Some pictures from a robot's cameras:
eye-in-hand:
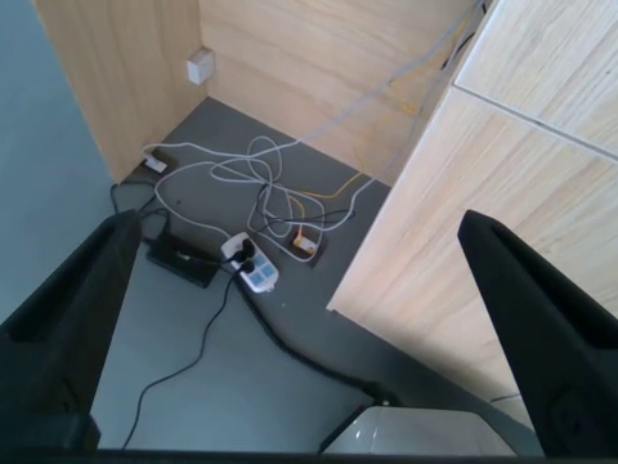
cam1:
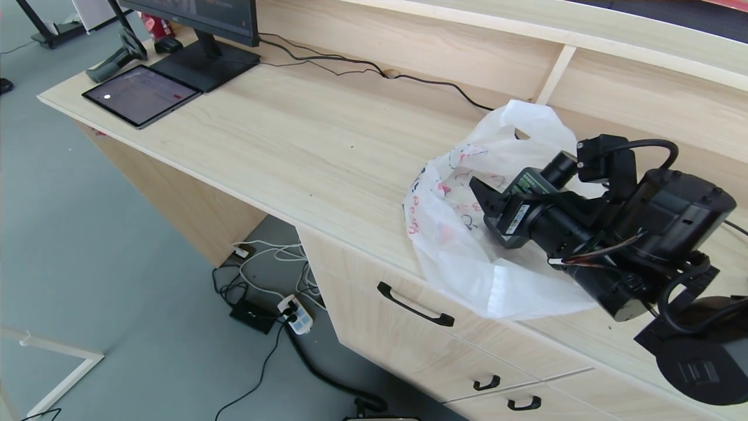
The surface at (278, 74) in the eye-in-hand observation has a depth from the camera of one hundred six centimetres.
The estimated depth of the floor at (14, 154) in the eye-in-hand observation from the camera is one hundred four centimetres.
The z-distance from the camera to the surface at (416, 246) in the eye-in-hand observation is sixty-seven centimetres.
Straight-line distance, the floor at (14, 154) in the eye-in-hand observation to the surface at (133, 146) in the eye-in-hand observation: thirty-two centimetres.
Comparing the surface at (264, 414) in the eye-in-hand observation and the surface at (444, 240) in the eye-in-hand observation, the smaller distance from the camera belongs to the surface at (444, 240) in the eye-in-hand observation.
